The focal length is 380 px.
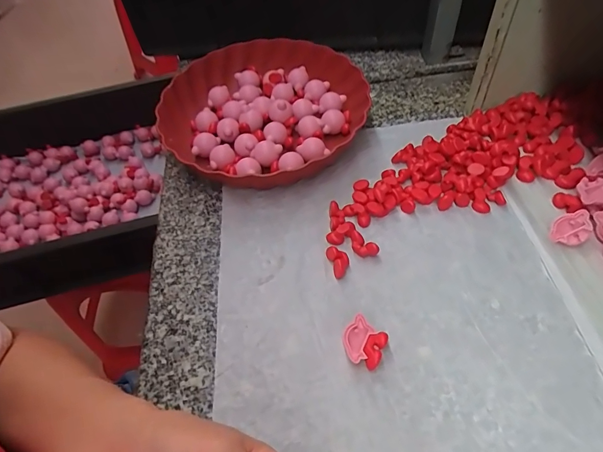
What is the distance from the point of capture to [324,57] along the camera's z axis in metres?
0.49

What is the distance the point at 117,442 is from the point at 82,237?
43.7 cm

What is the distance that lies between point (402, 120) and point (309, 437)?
37.5 centimetres

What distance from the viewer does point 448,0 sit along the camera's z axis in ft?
1.57

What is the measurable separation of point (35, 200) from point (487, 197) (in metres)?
0.80

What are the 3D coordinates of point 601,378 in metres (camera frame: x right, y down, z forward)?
(0.226, 0.115, 0.289)

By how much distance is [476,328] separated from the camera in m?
0.32

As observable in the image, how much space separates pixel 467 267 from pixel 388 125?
0.21m

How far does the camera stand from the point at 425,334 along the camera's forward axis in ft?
1.05

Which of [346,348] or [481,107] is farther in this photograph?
[481,107]

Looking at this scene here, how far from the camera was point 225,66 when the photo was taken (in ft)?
1.63

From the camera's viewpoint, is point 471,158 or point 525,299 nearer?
point 525,299

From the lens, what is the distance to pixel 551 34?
0.39m

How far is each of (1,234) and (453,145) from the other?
2.567 ft

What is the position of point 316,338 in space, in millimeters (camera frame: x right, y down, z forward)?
(13, 95, 323)

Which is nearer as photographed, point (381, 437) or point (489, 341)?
point (381, 437)

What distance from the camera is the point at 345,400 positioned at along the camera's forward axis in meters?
0.29

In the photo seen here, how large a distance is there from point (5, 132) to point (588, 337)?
105.4cm

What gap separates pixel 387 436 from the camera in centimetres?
27.5

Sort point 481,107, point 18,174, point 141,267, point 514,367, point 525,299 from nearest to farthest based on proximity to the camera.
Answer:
point 514,367 → point 525,299 → point 481,107 → point 141,267 → point 18,174

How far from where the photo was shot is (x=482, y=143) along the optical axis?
418mm

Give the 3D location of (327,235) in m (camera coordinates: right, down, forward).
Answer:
(0.026, 0.009, 0.382)

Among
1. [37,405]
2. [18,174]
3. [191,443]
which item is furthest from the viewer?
[18,174]
